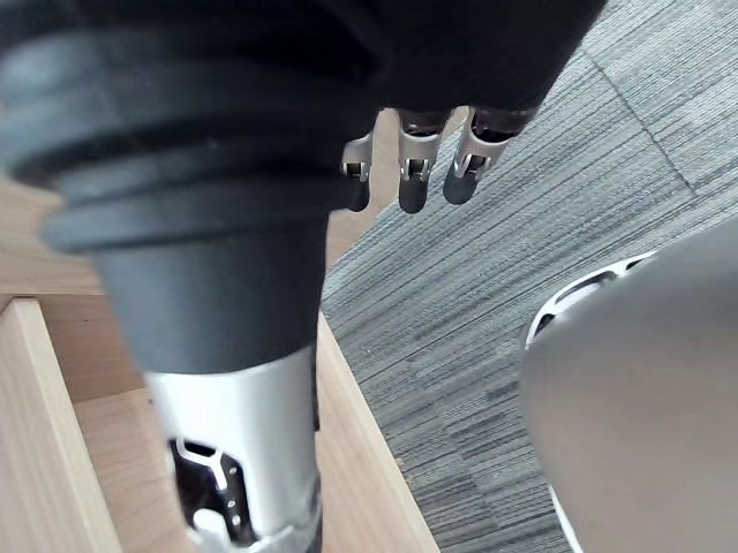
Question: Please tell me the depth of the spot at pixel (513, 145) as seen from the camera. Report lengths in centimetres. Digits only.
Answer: 56.3

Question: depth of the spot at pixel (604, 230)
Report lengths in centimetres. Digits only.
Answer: 51.1

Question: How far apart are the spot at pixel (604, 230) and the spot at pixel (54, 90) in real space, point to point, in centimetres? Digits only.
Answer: 62.1

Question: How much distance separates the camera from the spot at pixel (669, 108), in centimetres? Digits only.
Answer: 47.6

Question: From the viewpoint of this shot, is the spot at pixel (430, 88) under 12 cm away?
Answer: yes

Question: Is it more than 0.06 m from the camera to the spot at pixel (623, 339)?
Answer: yes

